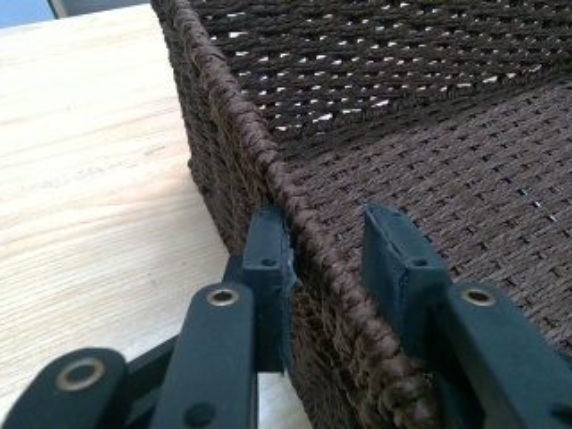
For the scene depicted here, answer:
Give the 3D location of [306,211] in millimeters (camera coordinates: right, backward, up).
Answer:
(5, -92, 1)

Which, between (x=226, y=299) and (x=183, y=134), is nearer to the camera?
(x=226, y=299)

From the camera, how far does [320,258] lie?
0.280ft

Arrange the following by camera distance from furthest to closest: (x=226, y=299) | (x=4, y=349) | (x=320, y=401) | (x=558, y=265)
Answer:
(x=558, y=265) → (x=4, y=349) → (x=320, y=401) → (x=226, y=299)

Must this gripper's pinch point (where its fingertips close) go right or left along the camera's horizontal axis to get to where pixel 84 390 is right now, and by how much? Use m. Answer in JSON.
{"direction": "left", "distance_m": 0.038}

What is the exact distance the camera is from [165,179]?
0.829 feet

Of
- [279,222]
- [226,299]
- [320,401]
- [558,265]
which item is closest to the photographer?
[226,299]

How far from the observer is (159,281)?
21.0 cm

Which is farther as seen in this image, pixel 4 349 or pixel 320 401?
pixel 4 349

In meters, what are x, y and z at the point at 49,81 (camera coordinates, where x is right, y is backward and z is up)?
(-0.190, -0.309, 0.107)

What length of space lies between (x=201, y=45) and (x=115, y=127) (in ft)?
0.54

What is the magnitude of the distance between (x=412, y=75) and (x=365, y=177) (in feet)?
0.28

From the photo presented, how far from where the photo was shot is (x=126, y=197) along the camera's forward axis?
0.24 metres

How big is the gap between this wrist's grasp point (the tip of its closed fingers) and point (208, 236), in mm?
127

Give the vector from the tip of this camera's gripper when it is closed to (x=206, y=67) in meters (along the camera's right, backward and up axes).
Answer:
(-0.038, -0.022, 0.059)

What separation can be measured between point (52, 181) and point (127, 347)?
12.8 centimetres

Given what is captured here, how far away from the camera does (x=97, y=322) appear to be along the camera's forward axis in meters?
0.20

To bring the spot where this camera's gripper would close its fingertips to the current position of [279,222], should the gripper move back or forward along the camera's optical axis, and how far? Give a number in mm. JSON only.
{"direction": "back", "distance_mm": 21}

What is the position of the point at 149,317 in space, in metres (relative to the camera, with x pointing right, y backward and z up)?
(-0.070, -0.198, -0.053)

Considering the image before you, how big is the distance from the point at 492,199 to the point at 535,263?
4.5 cm

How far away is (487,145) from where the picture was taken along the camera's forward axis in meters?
0.26

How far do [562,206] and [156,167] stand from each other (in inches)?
10.09

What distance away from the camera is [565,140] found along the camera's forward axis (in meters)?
0.27

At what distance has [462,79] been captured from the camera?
11.16 inches

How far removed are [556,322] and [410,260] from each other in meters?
0.16

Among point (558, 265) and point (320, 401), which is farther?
point (558, 265)

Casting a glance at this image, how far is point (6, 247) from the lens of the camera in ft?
0.72
